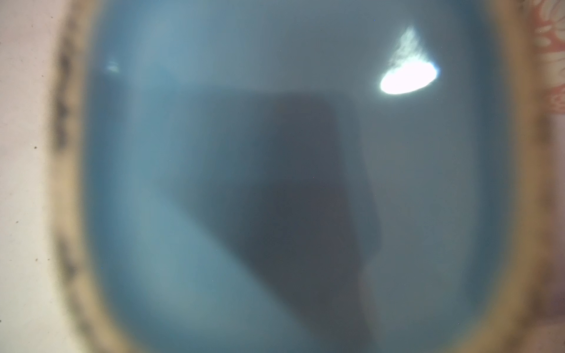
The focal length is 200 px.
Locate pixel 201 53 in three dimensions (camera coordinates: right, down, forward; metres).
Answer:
(-0.050, -0.083, 0.143)

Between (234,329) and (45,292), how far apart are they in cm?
13.7

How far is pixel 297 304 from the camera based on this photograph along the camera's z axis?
0.074 metres

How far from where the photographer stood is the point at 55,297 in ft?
0.448

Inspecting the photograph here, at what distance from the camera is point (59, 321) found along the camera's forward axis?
5.28 inches

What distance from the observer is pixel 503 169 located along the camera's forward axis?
115mm

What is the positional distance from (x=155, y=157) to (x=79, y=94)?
8.3 centimetres

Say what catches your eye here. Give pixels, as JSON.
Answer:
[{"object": "blue mug", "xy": [274, 152]}]

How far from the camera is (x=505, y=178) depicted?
0.114 meters

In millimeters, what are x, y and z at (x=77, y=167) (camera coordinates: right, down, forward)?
(-144, -6, 146)

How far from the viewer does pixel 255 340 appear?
0.065 metres

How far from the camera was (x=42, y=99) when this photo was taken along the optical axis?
0.156m

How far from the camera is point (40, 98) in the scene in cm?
15.6
